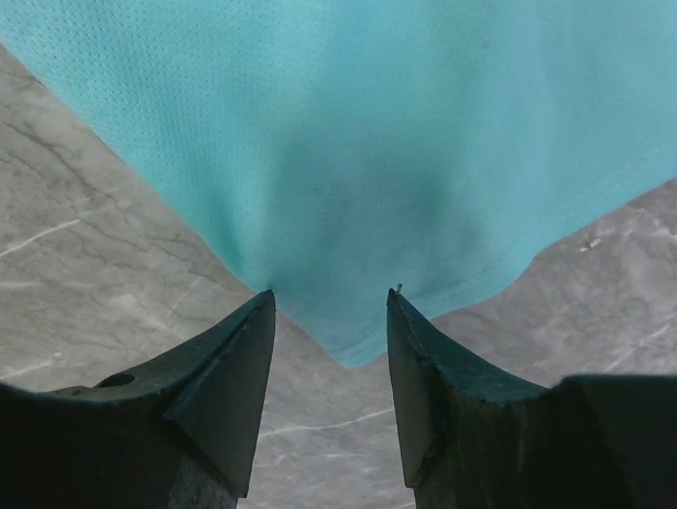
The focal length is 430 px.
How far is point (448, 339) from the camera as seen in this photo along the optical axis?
0.101m

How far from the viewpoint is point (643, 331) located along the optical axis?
8.70 inches

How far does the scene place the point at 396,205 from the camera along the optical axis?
14.5 centimetres

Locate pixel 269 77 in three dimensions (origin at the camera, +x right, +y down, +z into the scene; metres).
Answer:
(-0.019, -0.047, 0.116)

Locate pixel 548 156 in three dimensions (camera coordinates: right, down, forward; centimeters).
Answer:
(7.1, -3.3, 14.3)

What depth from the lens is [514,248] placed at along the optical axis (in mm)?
161

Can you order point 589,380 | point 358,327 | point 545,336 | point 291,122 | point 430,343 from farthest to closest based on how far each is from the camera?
point 545,336 > point 358,327 > point 291,122 > point 430,343 > point 589,380

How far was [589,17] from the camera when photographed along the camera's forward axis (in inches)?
4.66

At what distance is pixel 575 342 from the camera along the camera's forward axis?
8.53 inches

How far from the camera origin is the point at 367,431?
23.6 cm

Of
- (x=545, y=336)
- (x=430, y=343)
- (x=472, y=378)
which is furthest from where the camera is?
(x=545, y=336)

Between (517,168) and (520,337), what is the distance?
0.099 m

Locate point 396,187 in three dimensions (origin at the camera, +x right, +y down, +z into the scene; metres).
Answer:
(0.019, -0.022, 0.141)

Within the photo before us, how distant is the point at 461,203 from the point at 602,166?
2.07 inches

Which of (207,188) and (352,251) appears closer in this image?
(207,188)

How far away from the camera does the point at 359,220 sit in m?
0.146

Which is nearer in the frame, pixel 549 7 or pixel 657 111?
pixel 549 7

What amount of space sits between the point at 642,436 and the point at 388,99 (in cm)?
11.0

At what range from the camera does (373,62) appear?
4.63 inches

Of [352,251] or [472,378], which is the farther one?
[352,251]

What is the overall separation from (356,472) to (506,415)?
0.247 metres

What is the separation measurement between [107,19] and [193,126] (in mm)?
31

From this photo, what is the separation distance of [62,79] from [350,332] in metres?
0.125
